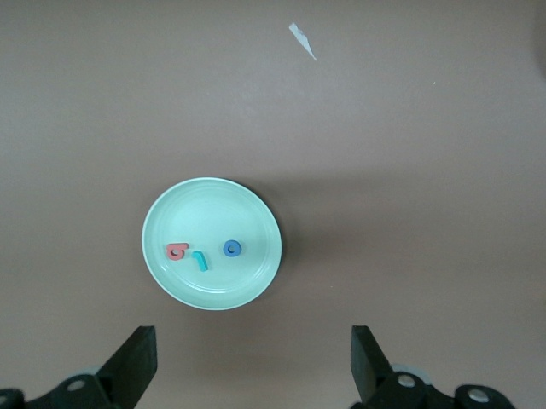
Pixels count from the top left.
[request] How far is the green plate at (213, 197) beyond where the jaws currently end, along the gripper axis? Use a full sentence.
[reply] The forward distance from the fingertips along the gripper's axis to the green plate at (213, 197) is 0.315 m.
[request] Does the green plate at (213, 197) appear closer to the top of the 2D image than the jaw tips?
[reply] Yes.
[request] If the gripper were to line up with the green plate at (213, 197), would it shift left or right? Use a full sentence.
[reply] Relative to my fingers, the green plate at (213, 197) is on my left.
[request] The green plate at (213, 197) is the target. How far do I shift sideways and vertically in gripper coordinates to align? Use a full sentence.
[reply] To line the gripper up with the green plate at (213, 197) in its own frame, it should move 0.079 m to the left and 0.051 m up.
